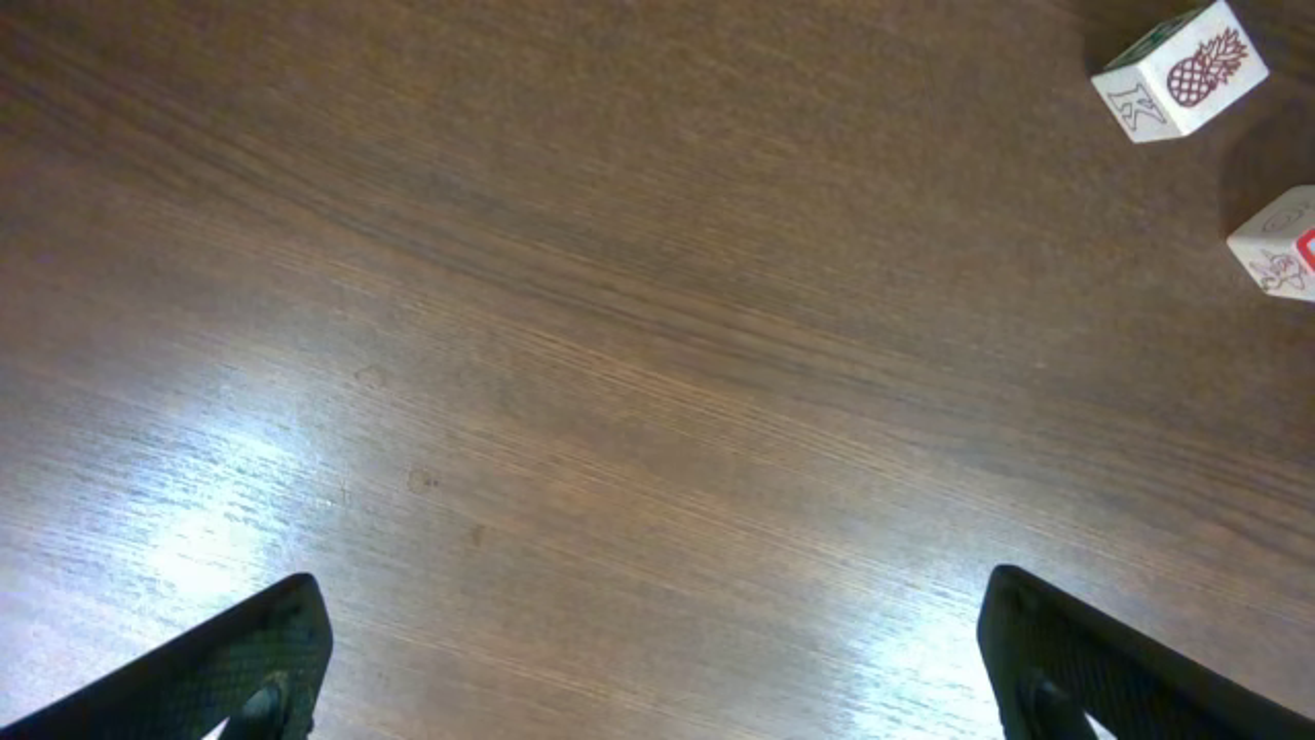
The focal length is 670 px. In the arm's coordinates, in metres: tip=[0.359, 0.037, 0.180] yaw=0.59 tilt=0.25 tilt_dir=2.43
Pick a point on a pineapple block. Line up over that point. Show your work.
Pineapple block: at (1184, 72)
Going straight down, the gripper lands at: (687, 356)
Error right in the picture: about 0.161 m
Error up in the picture: about 0.105 m
Picture right, in the arm's axes = (cos(yaw), sin(yaw)) = (cos(0.59), sin(0.59)) = (0.831, 0.556)
Picture up, in the arm's axes = (-sin(yaw), cos(yaw)) = (-0.556, 0.831)
Move = error right * picture right + error up * picture up = 0.161 * (0.831, 0.556) + 0.105 * (-0.556, 0.831) = (0.075, 0.177) m
Target = tip + move = (0.359, 0.037) + (0.075, 0.177) = (0.434, 0.214) m
Distance to move = sqrt(0.075^2 + 0.177^2) = 0.192 m
Lined up already (within 0.02 m)? 0.192 >= 0.02, so no
